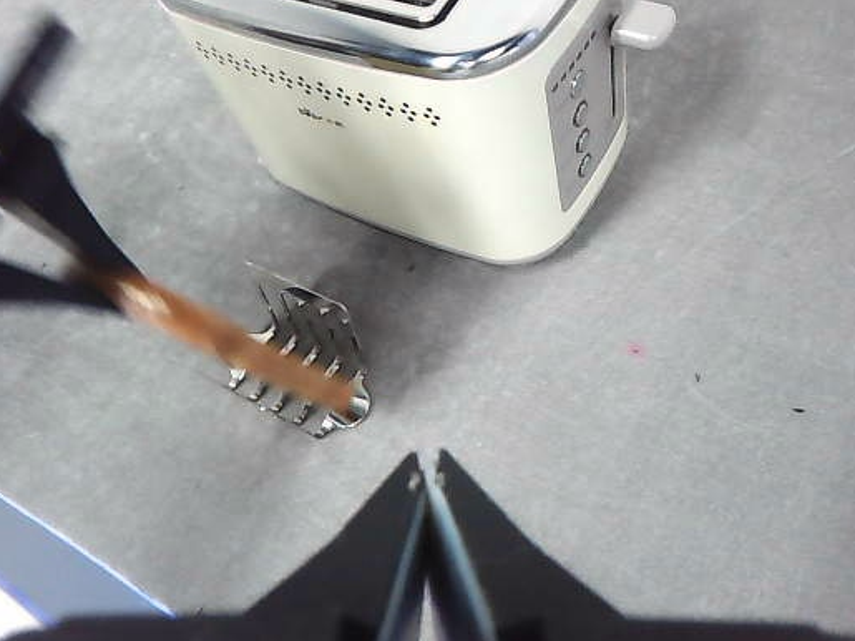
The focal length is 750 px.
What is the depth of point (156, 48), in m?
0.683
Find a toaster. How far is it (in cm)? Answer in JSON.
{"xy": [415, 80], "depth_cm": 34.6}
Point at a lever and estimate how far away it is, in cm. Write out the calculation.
Pixel: (644, 20)
Edge pixels: (616, 20), (673, 29)
Apparent size = √((673 − 616)² + (29 − 20)²) = 58 px
Real size ≈ 2.8 cm
Depth = focal length × real size / apparent size = 750 × 2.8 / 58 = 36.2 cm
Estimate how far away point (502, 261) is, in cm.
46.3
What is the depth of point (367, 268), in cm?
51.1
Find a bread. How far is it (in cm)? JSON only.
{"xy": [226, 337], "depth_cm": 35.0}
